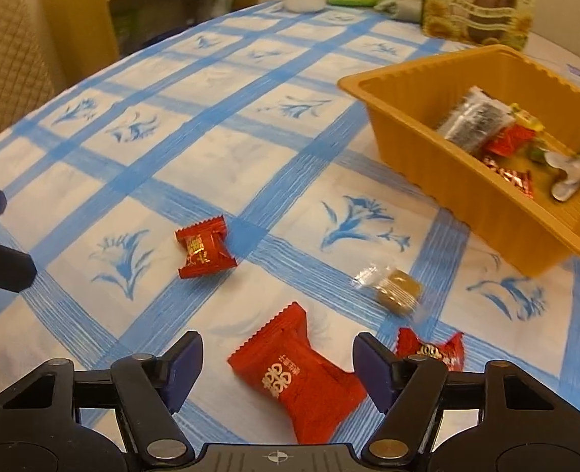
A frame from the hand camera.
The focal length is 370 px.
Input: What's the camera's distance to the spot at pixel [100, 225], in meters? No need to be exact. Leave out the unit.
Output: 0.26
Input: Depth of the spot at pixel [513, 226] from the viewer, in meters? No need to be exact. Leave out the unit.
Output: 0.20
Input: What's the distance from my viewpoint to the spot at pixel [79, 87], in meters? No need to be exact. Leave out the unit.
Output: 0.44
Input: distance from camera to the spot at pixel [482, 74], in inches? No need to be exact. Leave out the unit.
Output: 14
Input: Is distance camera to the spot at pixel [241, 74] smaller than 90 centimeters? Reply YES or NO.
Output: YES
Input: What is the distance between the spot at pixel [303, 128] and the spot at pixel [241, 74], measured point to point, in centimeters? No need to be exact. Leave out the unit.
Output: 15
